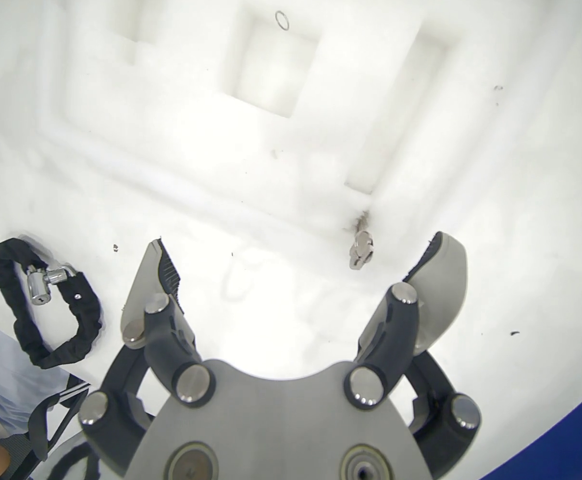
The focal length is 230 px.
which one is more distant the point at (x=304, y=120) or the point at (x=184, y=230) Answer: It would be the point at (x=184, y=230).
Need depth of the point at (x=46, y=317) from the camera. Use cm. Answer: 31.1 cm or so.
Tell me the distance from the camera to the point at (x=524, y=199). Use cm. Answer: It's about 15.0 cm away.
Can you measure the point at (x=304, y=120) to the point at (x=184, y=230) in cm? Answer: roughly 14.7 cm
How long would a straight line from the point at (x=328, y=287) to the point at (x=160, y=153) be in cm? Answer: They're about 16.6 cm apart.
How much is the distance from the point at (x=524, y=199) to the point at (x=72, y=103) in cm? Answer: roughly 32.4 cm
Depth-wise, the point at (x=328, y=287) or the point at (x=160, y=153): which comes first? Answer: The point at (x=160, y=153) sits closer.
